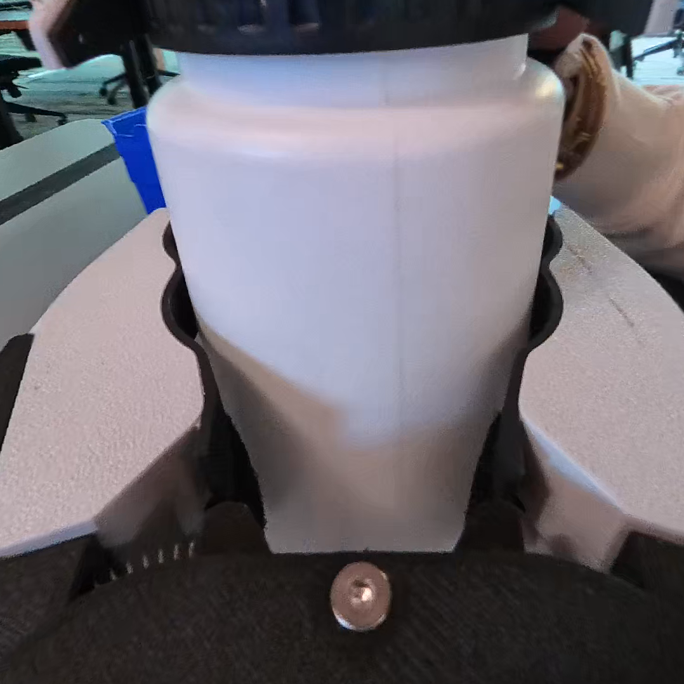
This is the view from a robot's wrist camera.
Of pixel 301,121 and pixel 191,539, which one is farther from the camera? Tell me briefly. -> Checking pixel 191,539 against pixel 301,121, the farther from the camera turns out to be pixel 191,539.
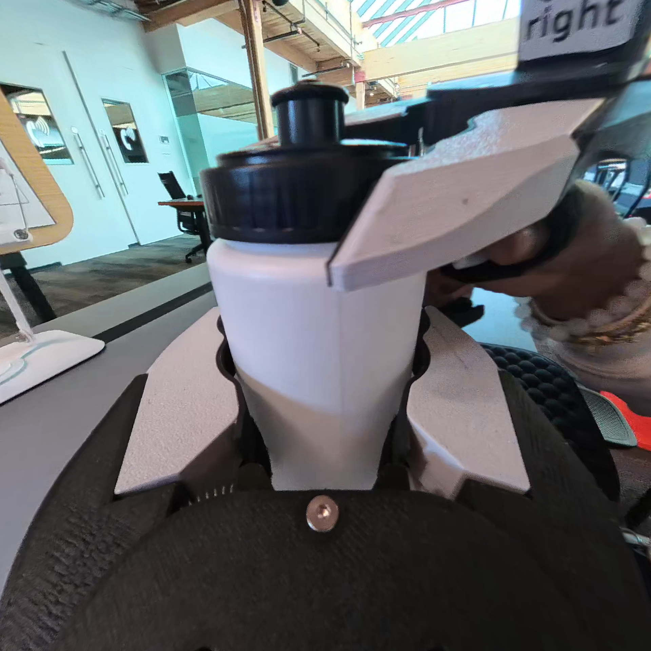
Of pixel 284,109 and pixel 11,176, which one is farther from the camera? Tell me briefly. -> Checking pixel 11,176 against pixel 284,109, the farther from the camera turns out to be pixel 11,176.
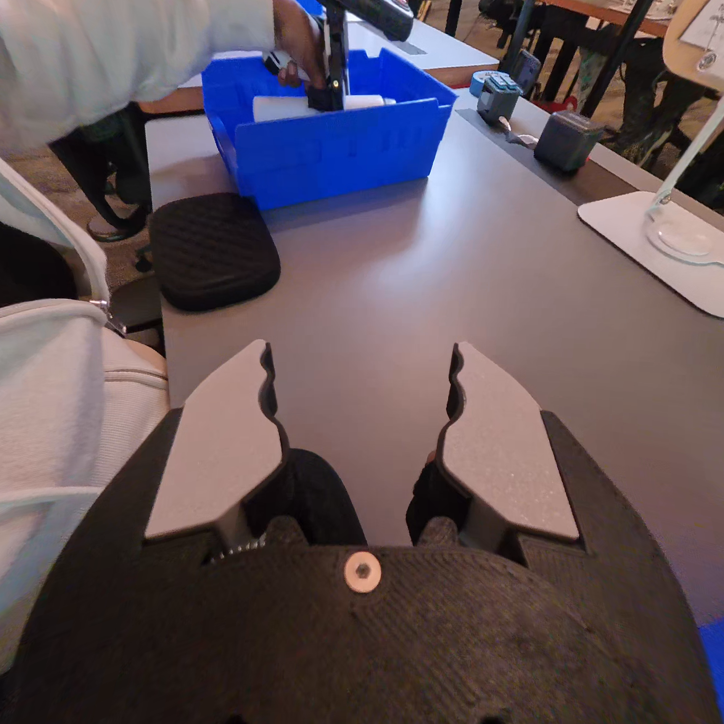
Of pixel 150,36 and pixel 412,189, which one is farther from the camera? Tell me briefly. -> Checking pixel 412,189 against pixel 150,36, the farther from the camera turns out to be pixel 412,189.
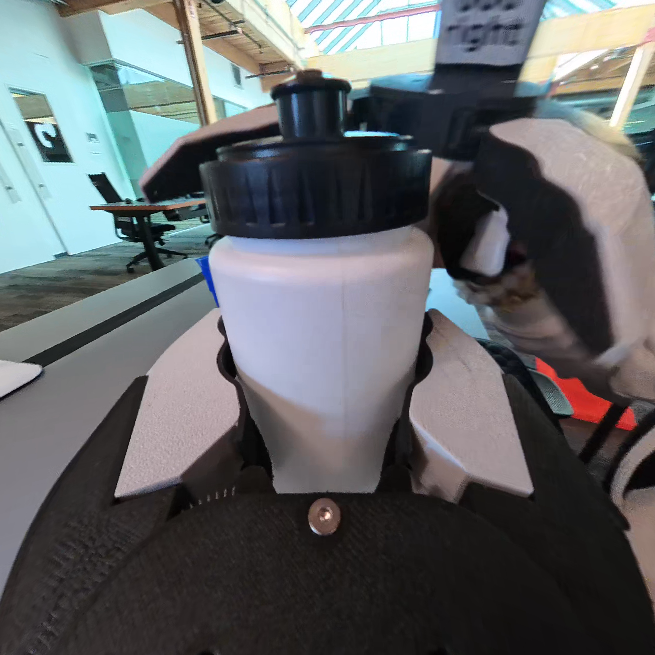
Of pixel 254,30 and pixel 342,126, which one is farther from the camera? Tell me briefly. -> Checking pixel 342,126 against pixel 254,30, the farther from the camera turns out to be pixel 254,30.
